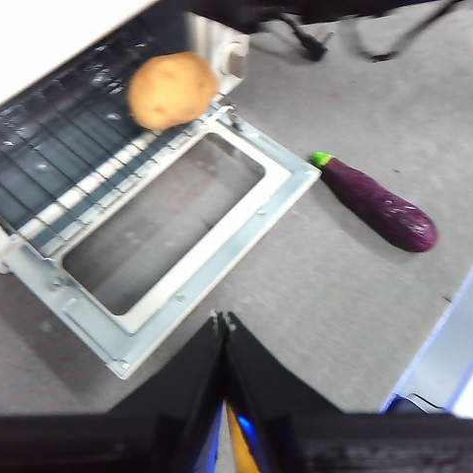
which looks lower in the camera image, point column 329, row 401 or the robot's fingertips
Point column 329, row 401
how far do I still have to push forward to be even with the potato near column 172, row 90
About 12.6 inches
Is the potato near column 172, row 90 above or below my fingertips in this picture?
Above
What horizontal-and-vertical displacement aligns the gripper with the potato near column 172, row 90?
Left 1.8 inches, up 2.1 inches
